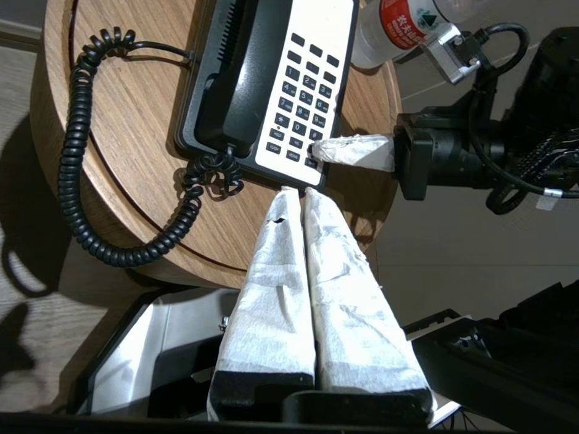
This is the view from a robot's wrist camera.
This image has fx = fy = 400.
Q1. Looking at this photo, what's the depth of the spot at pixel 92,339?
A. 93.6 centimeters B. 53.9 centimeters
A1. A

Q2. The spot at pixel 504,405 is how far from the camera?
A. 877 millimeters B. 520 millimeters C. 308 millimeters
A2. C

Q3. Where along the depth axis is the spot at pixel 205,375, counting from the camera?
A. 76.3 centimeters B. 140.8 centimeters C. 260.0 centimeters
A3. A

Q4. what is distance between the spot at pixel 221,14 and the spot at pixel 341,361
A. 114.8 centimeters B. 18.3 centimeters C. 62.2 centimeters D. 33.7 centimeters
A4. D

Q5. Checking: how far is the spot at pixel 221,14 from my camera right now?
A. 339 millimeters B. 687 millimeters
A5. A

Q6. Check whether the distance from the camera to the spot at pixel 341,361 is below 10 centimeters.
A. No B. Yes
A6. B

